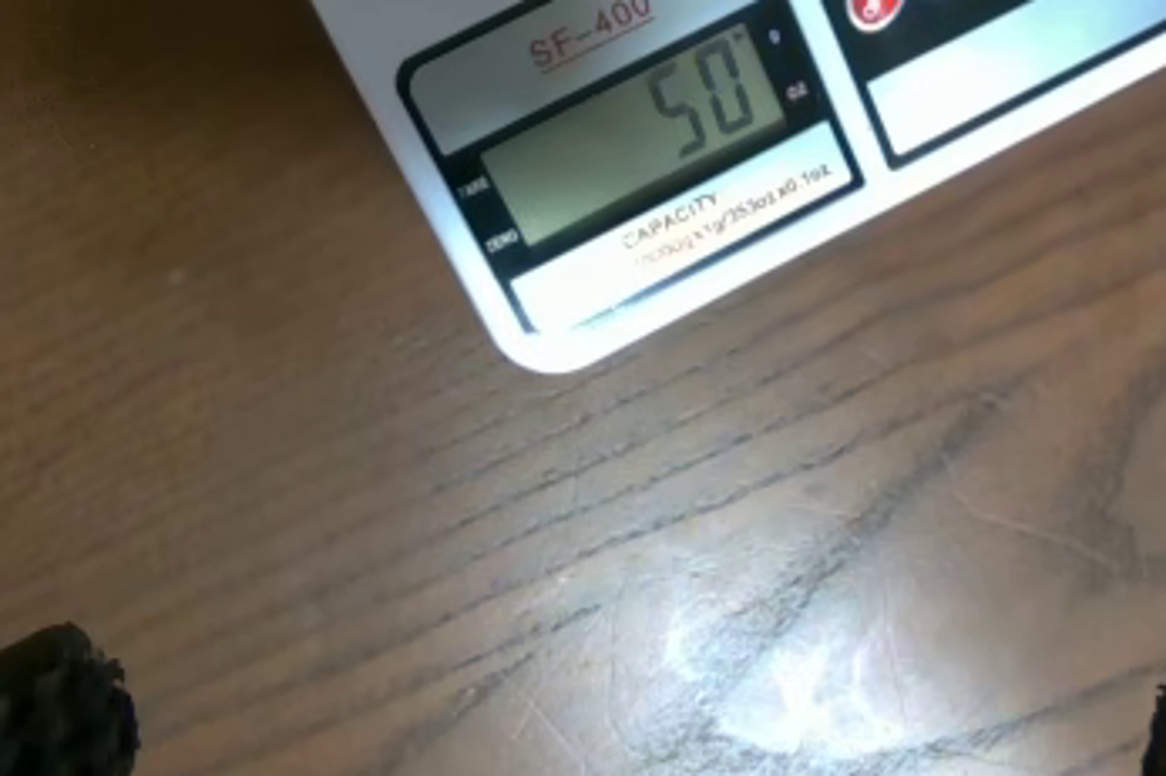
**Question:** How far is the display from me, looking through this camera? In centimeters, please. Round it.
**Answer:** 19 cm

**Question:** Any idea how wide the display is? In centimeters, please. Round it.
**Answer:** 2 cm

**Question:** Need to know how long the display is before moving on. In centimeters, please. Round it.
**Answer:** 5 cm

